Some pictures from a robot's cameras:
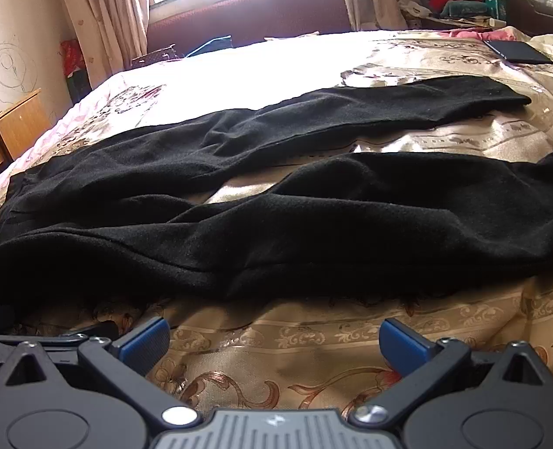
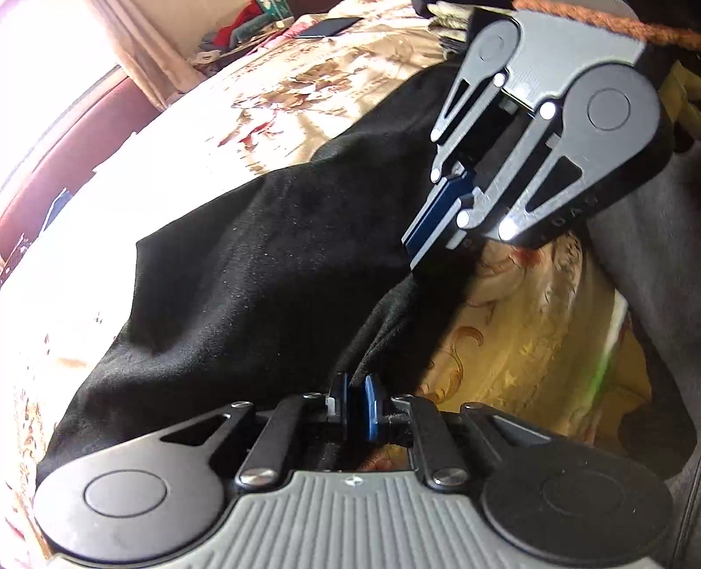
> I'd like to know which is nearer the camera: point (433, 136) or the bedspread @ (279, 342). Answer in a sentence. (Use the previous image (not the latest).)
I'd say the bedspread @ (279, 342).
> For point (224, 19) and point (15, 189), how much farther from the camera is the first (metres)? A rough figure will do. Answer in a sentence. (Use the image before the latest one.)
Point (224, 19) is farther by 1.50 m.
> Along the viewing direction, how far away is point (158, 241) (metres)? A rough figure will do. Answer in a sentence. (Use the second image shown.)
It's 0.24 m away.
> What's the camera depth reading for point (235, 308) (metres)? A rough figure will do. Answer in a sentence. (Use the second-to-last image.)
The depth is 0.20 m.
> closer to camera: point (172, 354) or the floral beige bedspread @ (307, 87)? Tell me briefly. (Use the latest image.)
Point (172, 354), by the look of it.
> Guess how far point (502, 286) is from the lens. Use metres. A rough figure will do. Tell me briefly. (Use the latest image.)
Roughly 0.20 m from the viewpoint.
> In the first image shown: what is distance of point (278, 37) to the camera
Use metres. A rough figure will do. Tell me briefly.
Depth: 1.94 m.
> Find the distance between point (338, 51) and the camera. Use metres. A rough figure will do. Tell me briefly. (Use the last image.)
Around 0.57 m.
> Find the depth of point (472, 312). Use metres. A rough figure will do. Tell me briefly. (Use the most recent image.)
About 0.20 m from the camera.
